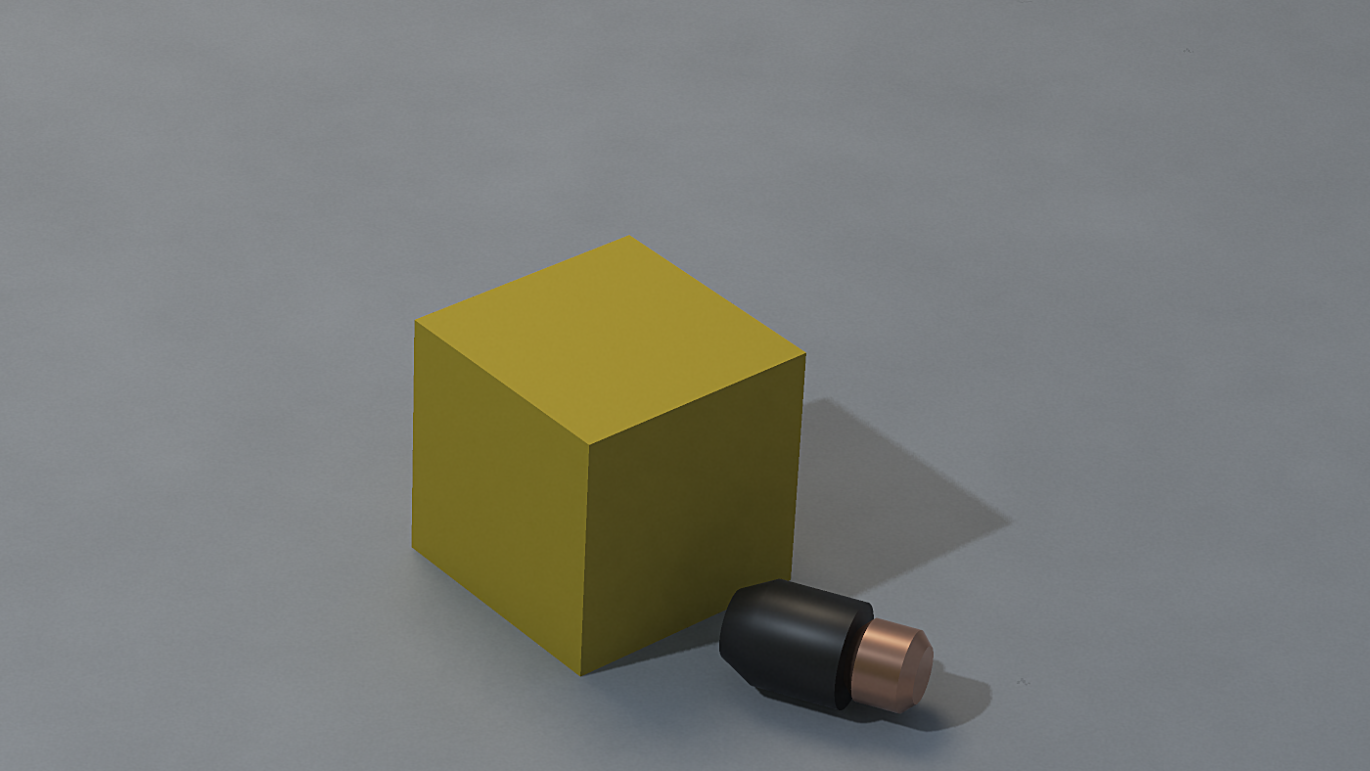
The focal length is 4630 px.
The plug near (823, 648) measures 0.8 in across.
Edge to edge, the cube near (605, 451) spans 3.4 in.
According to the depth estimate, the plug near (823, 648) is 34.5 in from the camera.
